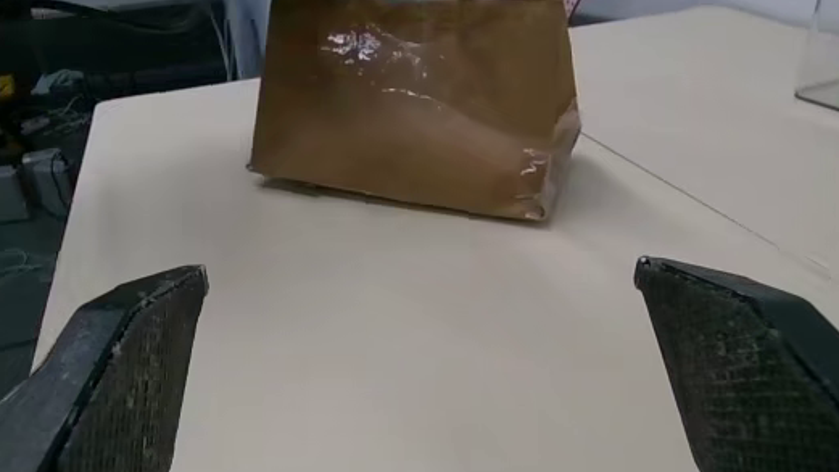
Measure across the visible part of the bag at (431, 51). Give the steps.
True size ≈ 19.2 cm
Opposite edges: (269, 28), (572, 71)
Apparent size = √((572 - 269)² + (71 - 28)²) = 306 px
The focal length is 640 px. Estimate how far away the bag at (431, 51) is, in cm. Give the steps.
Distance from the camera = focal length × true size / apparent size = 640 × 19.2 / 306 = 40.2 cm
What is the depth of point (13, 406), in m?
0.062
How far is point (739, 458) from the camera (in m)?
0.075
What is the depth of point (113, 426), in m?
0.067
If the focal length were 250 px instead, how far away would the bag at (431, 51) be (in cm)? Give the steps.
Distance from the camera = focal length × true size / apparent size = 250 × 19.2 / 306 = 15.7 cm
